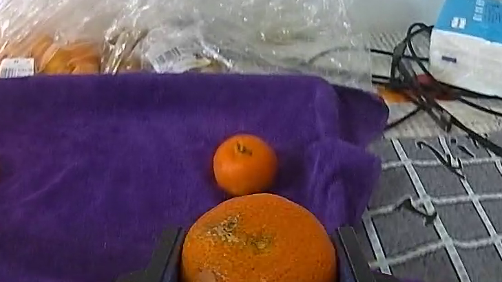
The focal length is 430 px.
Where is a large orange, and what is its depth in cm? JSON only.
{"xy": [259, 265], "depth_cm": 9.3}
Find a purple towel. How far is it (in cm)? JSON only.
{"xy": [102, 159], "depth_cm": 31.2}
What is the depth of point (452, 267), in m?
0.22
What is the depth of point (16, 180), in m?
0.30
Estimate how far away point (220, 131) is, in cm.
33.4
